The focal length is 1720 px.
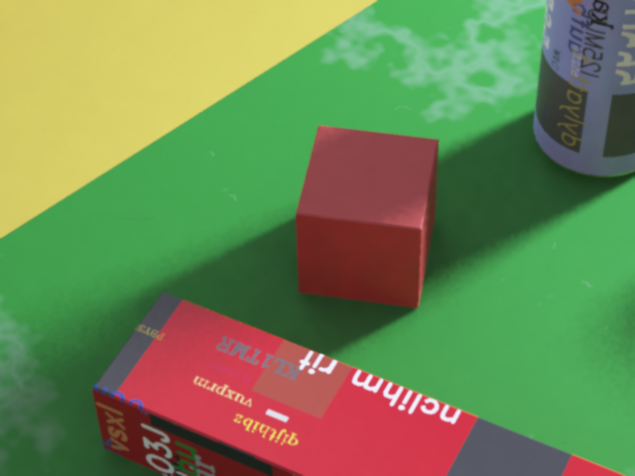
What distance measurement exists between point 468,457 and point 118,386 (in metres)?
0.121

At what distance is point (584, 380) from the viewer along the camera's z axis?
2.069 feet

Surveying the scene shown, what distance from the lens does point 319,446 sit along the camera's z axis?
56.8 centimetres

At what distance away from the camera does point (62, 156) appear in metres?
1.746

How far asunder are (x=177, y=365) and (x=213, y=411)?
23 millimetres

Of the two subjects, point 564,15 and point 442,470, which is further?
point 564,15

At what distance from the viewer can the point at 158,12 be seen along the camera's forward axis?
188.5 cm

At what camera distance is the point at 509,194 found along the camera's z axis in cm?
69.1

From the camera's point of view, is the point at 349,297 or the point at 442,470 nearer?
the point at 442,470

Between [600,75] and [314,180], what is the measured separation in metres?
0.116

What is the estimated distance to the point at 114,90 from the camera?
1806mm

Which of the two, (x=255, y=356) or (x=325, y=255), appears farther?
(x=325, y=255)

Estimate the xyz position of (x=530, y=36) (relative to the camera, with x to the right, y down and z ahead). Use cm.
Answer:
(9.3, -8.8, 75.2)

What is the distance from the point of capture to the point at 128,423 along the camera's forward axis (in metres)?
0.592

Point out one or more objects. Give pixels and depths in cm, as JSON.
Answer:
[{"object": "cube", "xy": [366, 215], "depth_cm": 62.4}]

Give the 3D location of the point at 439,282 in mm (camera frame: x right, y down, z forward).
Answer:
(47, 17, 662)

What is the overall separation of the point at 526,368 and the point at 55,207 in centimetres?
20.0

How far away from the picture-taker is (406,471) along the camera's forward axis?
56.1cm
